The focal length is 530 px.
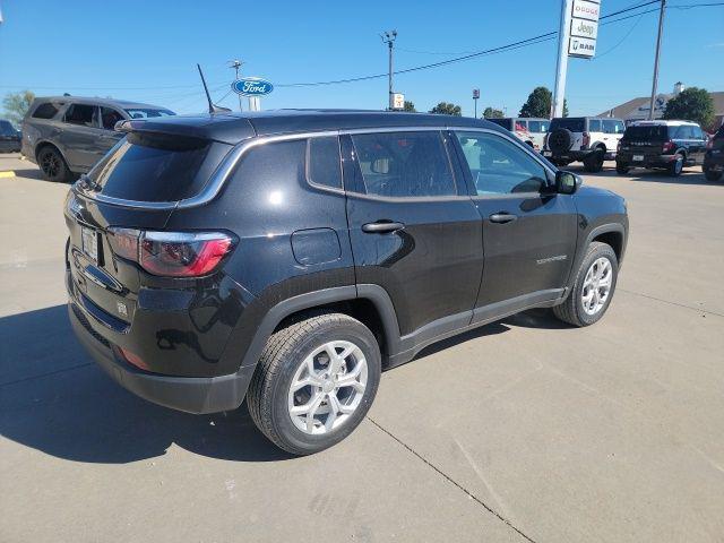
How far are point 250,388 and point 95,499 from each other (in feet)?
2.80

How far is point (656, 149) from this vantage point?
1781 centimetres

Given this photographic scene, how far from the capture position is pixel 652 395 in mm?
3412

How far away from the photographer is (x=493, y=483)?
2580 mm

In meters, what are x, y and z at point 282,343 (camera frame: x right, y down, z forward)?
(-0.39, 0.35, 2.56)

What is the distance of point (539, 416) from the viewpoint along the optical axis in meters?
3.16

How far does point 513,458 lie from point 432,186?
159cm

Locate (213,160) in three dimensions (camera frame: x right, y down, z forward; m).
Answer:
(-0.68, -0.51, 2.41)

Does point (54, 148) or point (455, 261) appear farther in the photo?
point (54, 148)

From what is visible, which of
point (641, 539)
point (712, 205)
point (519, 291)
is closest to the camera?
point (641, 539)

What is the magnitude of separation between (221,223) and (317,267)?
50cm

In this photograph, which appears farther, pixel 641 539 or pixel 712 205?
pixel 712 205

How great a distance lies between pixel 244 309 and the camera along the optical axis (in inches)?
93.5

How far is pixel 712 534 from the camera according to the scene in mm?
2268

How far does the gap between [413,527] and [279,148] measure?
1.84m

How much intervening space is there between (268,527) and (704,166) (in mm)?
18605

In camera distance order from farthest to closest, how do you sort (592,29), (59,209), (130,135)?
(592,29)
(59,209)
(130,135)

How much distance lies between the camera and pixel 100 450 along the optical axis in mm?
2807

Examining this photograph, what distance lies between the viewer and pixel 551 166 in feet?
13.1

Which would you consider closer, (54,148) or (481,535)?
(481,535)

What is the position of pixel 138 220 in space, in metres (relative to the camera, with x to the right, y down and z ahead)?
(-1.00, -0.23, 2.35)

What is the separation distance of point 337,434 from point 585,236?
2607 millimetres

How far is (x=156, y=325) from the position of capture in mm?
2303
